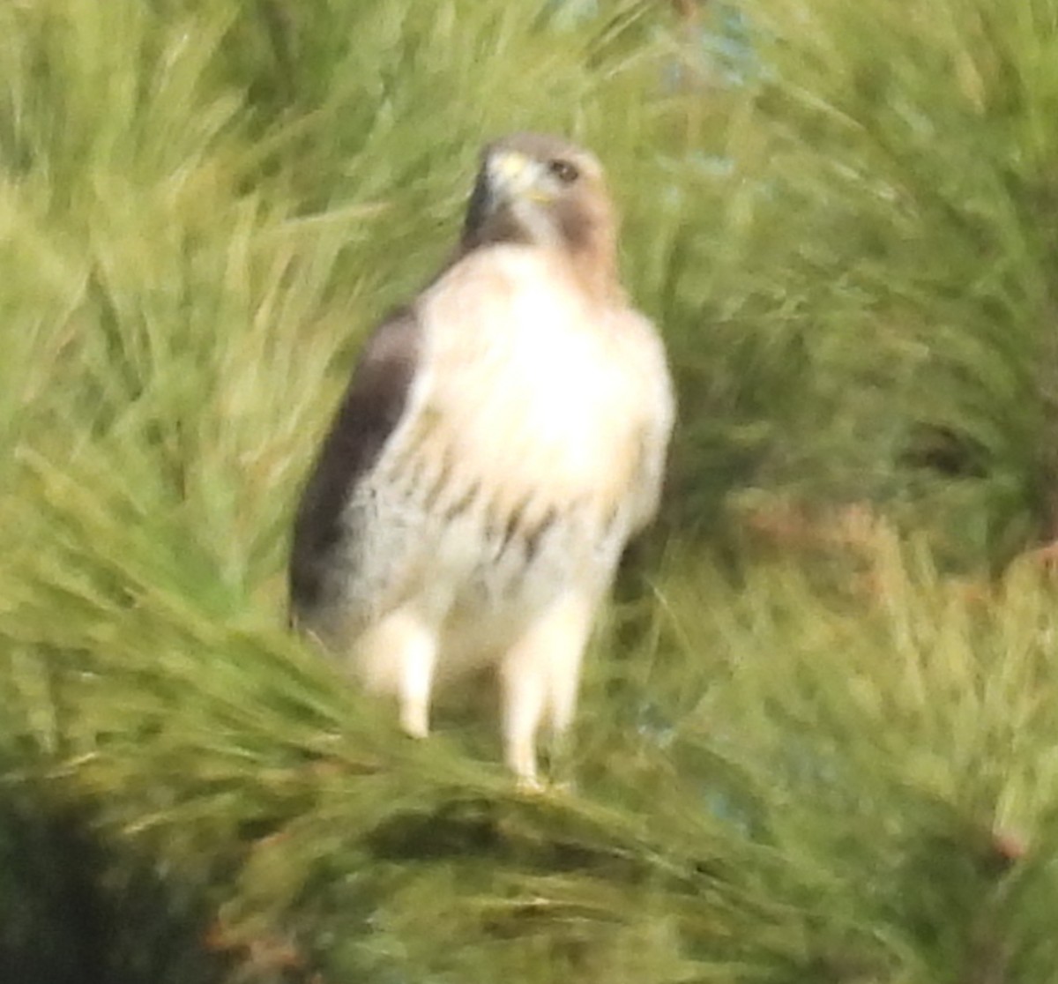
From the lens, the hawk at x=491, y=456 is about 2.57 m away.
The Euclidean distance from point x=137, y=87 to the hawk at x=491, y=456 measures 0.35 m.
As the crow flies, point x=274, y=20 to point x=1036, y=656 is 0.84 m.
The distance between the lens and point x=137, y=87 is 2.57 m.
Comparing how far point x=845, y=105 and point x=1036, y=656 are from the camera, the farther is point x=845, y=105.
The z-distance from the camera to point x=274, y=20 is 2.63 m.
